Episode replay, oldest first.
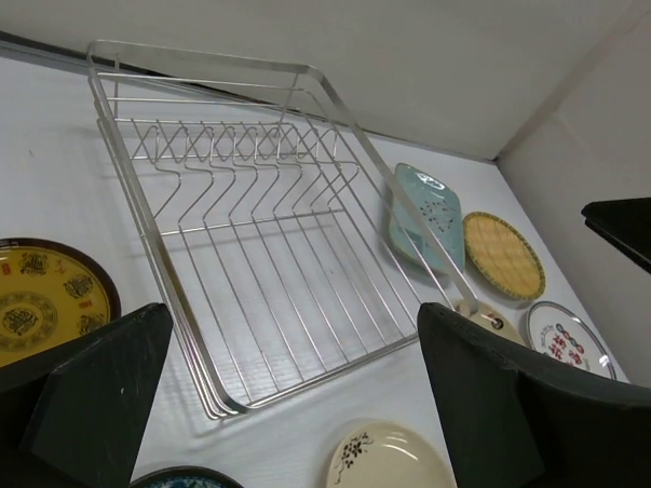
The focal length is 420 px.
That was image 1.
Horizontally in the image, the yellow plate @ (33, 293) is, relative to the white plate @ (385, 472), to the left.
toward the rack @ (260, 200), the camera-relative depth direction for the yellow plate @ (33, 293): farther
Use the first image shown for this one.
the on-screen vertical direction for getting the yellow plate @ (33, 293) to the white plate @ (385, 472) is down
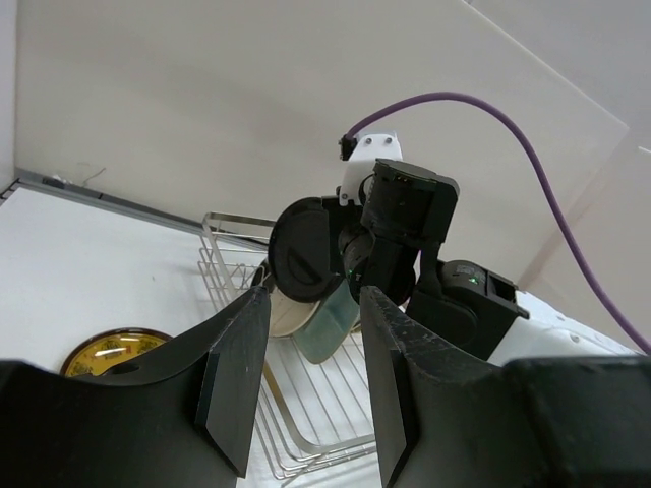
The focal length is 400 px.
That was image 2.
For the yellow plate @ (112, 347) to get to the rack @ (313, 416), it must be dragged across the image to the right.
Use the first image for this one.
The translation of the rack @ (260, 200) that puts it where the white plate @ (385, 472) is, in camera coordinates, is 14 centimeters to the right, 29 centimeters down and 13 centimeters back.
